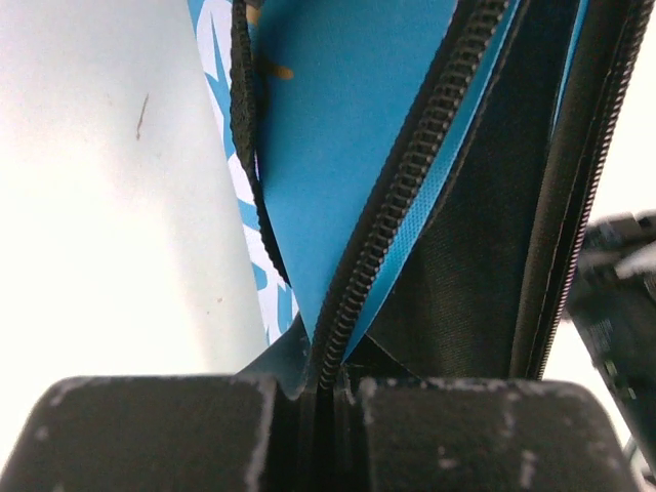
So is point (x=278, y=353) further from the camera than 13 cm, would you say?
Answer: nope
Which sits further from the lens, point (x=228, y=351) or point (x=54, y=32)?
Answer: Point (x=228, y=351) is the more distant one.
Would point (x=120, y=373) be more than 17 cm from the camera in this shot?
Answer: yep
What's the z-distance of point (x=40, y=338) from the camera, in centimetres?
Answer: Depth: 23.2 cm.
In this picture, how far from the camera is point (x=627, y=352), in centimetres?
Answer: About 22.4 cm from the camera.
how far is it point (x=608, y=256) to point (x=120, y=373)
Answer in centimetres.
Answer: 30.7 cm or so.
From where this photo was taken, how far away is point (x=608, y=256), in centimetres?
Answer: Maybe 22.4 cm.
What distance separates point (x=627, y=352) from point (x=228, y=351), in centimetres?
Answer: Straight line: 25.1 cm.
